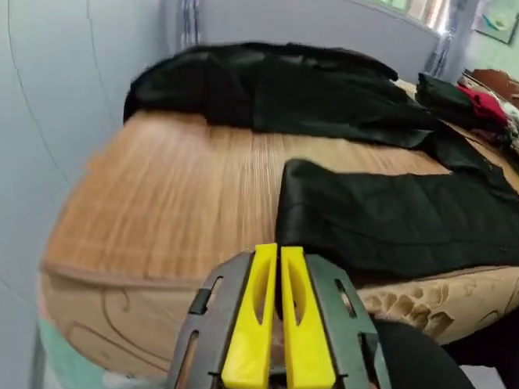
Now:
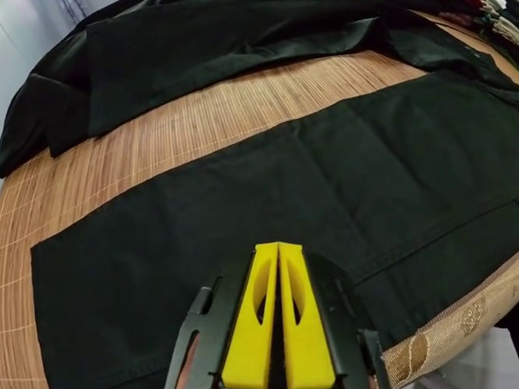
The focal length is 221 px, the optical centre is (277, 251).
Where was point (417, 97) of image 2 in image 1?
[446, 184]
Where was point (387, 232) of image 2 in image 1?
[428, 234]
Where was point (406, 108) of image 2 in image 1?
[439, 187]
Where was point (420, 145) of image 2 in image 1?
[444, 206]
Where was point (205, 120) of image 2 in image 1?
[334, 156]
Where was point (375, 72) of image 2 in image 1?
[423, 164]
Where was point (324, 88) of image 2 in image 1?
[396, 164]
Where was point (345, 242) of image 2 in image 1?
[410, 231]
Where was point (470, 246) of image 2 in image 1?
[467, 254]
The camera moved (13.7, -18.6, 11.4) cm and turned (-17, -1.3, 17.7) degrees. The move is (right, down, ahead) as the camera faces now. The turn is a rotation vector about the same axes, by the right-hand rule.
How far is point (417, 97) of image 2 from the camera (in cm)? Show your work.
In image 1: (446, 184)
Lens distortion: too large to triangulate
Depth by eye ≈ 23.9 cm
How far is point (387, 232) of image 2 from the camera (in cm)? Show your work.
In image 1: (428, 234)
Lens distortion: too large to triangulate
Depth by eye ≈ 17.9 cm
